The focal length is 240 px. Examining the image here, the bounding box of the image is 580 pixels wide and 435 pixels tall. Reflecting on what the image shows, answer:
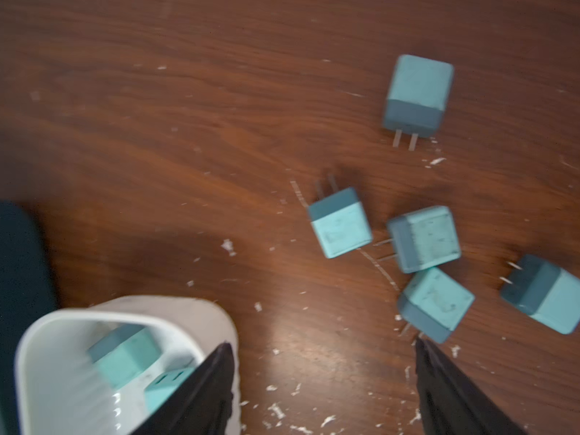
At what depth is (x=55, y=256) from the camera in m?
0.280

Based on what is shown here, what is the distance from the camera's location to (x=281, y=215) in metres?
0.228

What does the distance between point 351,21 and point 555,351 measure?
31.8cm

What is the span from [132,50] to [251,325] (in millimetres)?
269

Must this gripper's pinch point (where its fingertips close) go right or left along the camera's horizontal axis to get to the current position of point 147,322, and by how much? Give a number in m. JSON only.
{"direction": "left", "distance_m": 0.116}

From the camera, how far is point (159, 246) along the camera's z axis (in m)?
0.254

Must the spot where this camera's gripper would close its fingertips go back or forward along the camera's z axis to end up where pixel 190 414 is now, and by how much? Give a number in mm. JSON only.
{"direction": "back", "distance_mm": 32}

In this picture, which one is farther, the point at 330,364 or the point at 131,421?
the point at 131,421

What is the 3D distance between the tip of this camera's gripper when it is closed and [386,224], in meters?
0.145

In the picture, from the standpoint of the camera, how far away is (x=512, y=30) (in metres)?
0.179

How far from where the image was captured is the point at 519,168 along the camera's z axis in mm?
185

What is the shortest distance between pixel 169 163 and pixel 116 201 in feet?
0.223

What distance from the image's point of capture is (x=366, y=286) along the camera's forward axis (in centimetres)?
21.8

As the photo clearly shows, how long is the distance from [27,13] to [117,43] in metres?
0.100

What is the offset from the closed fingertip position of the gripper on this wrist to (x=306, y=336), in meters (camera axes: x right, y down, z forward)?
(0.004, 0.055, 0.139)

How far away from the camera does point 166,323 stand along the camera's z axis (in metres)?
0.186

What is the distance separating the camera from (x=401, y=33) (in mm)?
195

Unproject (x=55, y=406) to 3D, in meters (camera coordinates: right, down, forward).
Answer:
(-0.205, 0.155, 0.233)

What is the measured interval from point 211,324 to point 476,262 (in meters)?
0.234

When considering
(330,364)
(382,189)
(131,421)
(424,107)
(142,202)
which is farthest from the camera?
(131,421)

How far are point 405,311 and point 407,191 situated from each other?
94 millimetres

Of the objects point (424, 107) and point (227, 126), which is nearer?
point (424, 107)

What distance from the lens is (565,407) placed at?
191 millimetres

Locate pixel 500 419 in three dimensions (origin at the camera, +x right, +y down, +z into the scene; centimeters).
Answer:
(4.4, 3.9, 4.7)

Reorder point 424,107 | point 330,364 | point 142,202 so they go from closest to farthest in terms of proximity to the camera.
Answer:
point 424,107, point 330,364, point 142,202

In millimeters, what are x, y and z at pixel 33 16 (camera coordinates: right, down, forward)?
(-249, -183, 263)
